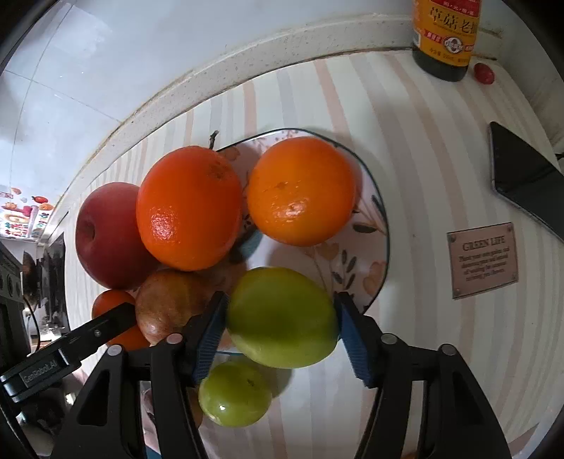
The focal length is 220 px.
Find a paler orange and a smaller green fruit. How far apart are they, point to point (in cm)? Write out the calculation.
Paler orange: at (301, 190), depth ≈ 10.0 cm
Smaller green fruit: at (235, 392), depth ≈ 11.9 cm
Difference in the image plane ≈ 13.2 cm
Depth difference = 11.9 - 10.0 = 1.9 cm
Total distance = √(difference in the image plane² + depth difference²) = √(13.2² + 1.9²) = 13.3 cm
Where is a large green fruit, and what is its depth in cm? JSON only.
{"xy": [282, 317], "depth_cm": 9.3}
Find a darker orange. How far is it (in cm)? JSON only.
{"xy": [188, 208], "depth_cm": 11.2}
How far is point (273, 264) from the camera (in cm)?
15.7
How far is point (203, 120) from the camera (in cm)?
21.5
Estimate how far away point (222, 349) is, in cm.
14.1
